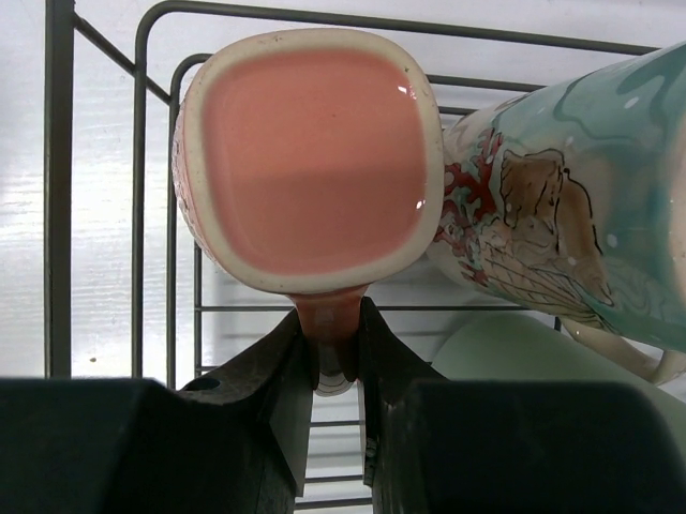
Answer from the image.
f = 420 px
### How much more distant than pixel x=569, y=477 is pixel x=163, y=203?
Roughly 186 mm

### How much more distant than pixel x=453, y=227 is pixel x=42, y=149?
Roughly 41 mm

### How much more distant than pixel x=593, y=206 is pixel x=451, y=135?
Roughly 94 mm

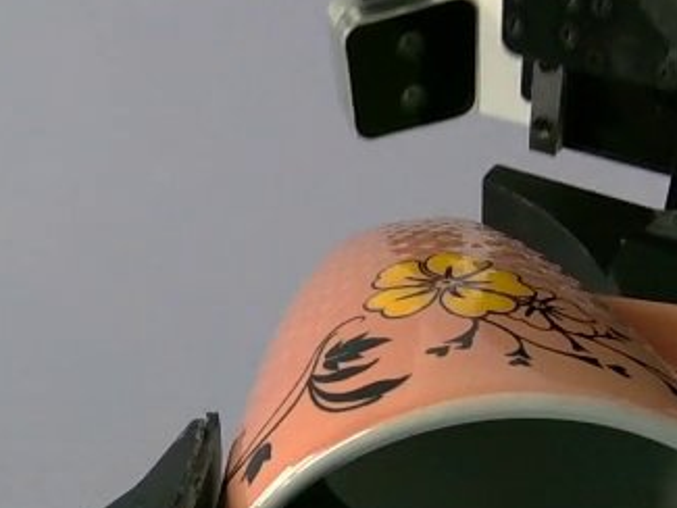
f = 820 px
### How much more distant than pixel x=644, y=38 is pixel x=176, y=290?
Roughly 439 mm

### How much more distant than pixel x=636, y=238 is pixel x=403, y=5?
Roughly 34 mm

